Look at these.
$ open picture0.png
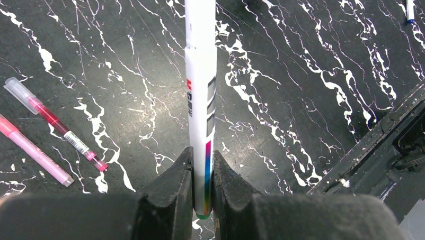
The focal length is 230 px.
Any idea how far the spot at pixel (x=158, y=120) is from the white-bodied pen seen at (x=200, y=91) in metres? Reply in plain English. 0.223 metres
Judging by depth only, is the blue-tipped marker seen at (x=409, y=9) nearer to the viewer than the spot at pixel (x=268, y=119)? No
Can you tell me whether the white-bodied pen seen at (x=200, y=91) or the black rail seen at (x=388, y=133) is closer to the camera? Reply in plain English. Going with the white-bodied pen.
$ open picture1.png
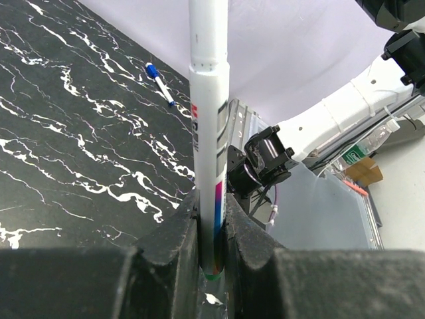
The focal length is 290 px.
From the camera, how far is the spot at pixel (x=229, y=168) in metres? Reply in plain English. Somewhere near 0.585 metres.
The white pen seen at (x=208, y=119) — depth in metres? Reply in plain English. The depth is 0.079 metres.
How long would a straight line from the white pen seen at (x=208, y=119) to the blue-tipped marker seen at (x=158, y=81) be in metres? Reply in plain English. roughly 0.566 metres
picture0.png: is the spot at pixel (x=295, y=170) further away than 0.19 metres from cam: Yes
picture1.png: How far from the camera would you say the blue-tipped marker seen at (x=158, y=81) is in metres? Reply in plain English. Roughly 0.612 metres from the viewpoint.
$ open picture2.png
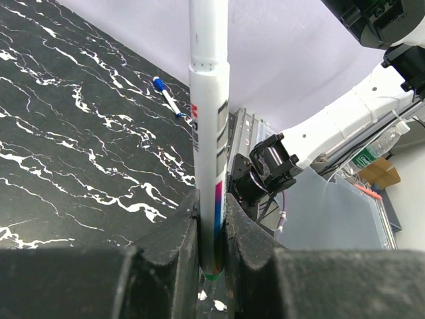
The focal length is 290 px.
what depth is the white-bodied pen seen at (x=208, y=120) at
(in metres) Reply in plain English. Roughly 0.080 metres.
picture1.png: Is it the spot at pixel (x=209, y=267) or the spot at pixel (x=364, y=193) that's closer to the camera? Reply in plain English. The spot at pixel (x=209, y=267) is in front.
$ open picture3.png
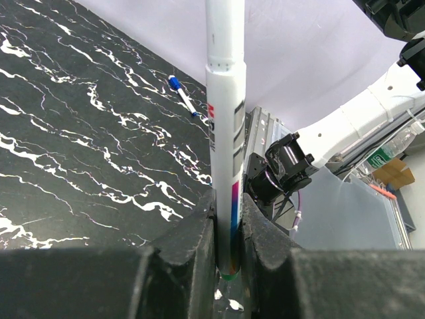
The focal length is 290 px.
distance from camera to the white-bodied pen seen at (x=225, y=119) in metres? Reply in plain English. It's about 0.080 metres away.
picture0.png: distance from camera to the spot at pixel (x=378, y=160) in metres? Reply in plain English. I'd estimate 0.394 metres.
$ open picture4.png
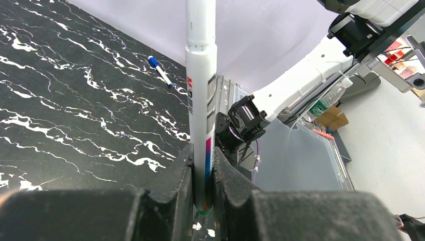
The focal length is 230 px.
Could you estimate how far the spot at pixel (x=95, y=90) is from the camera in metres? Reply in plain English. Roughly 0.469 metres.
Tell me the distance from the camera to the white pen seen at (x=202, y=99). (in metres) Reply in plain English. It's roughly 0.082 metres from the lens.
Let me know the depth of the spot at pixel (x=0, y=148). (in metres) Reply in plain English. Looks like 0.317 metres.
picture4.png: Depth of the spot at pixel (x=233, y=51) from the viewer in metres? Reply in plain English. Estimated at 0.718 metres.
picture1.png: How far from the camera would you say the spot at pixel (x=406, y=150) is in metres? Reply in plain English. It's about 2.616 metres away.
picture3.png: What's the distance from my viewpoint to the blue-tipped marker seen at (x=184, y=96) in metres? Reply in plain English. 0.635 metres, roughly.
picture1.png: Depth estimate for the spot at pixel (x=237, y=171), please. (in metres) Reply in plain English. Depth: 0.535 metres.
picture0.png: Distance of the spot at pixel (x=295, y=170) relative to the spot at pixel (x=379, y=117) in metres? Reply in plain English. roughly 0.200 metres
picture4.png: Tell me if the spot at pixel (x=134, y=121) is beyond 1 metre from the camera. No
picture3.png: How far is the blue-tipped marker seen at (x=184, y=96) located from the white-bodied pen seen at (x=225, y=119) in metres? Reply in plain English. Estimated: 0.573 metres.
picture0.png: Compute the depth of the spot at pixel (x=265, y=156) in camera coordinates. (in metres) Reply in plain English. It's 0.330 metres away.
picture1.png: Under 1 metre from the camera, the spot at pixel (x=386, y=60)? Yes
